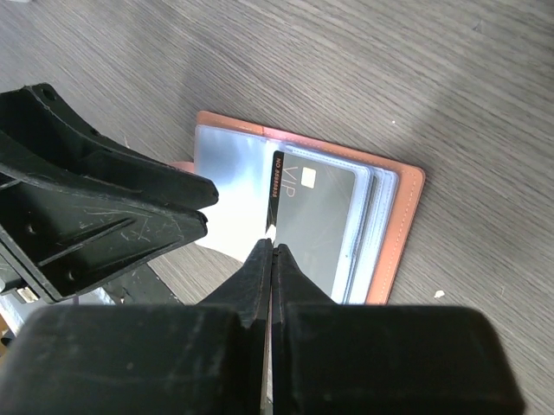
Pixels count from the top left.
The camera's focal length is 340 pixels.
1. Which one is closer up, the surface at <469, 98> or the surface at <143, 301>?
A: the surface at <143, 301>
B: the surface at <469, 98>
B
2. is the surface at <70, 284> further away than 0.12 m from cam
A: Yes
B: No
A
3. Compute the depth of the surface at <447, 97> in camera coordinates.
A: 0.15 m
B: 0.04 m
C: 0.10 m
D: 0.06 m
A
